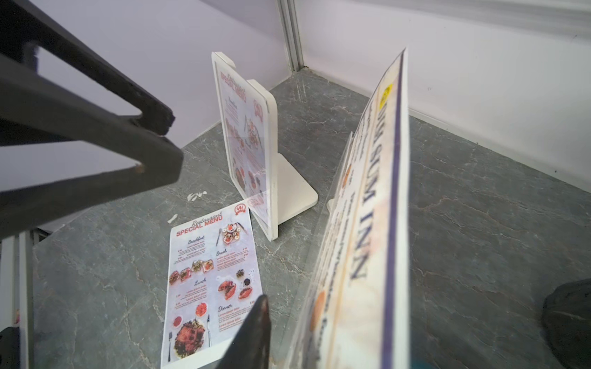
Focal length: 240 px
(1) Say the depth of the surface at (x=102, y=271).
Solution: Its depth is about 0.402 m.
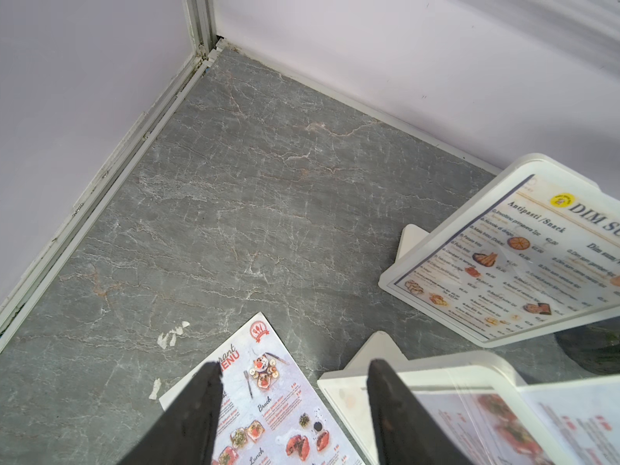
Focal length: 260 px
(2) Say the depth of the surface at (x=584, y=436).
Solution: Its depth is about 0.138 m.
